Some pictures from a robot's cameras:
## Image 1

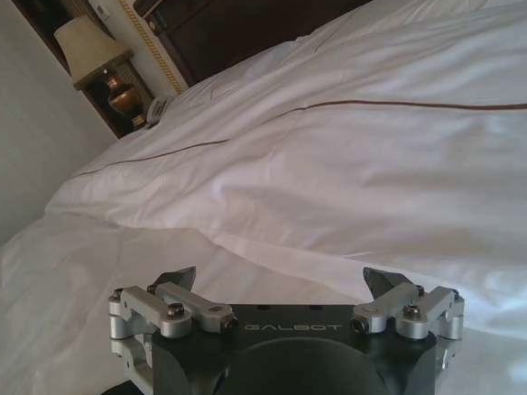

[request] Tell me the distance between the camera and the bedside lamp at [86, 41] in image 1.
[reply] The camera is 2.057 m from the bedside lamp at [86, 41] in image 1.
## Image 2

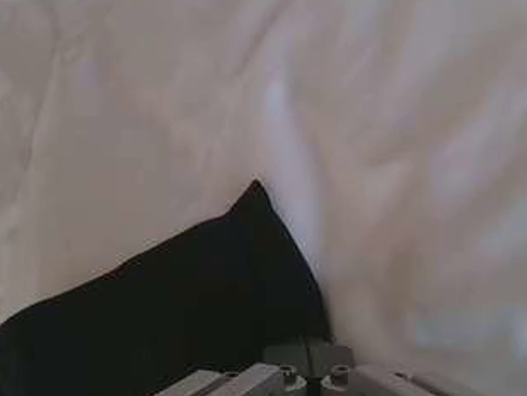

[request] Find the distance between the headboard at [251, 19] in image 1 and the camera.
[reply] Roughly 1.523 m from the viewpoint.
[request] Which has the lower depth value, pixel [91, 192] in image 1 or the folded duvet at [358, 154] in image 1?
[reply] The folded duvet at [358, 154] in image 1, by the look of it.
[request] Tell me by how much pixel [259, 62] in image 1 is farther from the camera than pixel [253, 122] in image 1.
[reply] by 0.781 m
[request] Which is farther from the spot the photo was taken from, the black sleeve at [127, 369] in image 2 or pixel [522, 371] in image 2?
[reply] The black sleeve at [127, 369] in image 2 lies farther out.
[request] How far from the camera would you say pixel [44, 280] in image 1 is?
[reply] About 0.679 m from the camera.
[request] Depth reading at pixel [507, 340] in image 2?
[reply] It's roughly 0.178 m from the lens.
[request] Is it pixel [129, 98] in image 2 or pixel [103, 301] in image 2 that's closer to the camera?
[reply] Pretty sure it's pixel [103, 301] in image 2.
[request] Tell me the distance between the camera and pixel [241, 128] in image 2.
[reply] About 0.293 m from the camera.
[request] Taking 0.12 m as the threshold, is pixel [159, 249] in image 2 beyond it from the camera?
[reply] Yep
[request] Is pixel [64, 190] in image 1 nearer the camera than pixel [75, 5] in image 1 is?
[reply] Yep
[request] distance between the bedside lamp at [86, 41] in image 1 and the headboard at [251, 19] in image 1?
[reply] Somewhere around 1.135 m.
